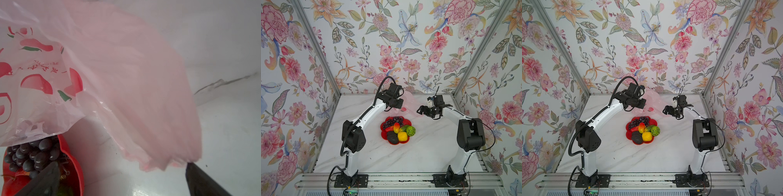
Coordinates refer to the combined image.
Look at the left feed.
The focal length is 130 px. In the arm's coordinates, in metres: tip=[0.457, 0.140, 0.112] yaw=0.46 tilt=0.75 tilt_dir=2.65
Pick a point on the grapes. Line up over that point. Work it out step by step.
Grapes: pixel (30, 156)
Going straight down, the gripper lands at: (156, 144)
Offset right in the image ≈ -0.186 m
Offset up in the image ≈ -0.025 m
Image right, in the arm's axes = (cos(yaw), sin(yaw)) = (cos(0.46), sin(0.46)) = (0.896, 0.444)
Image up, in the arm's axes = (-sin(yaw), cos(yaw)) = (-0.444, 0.896)
Move = offset right * image right + offset up * image up = -0.186 * (0.896, 0.444) + (-0.025) * (-0.444, 0.896) = (-0.156, -0.105) m
Target = tip + move = (0.457, 0.140) + (-0.156, -0.105) = (0.301, 0.035) m
Length of the move = sqrt((-0.156)^2 + (-0.105)^2) = 0.188 m
Already lined up (within 0.02 m)? 0.188 >= 0.02, so no
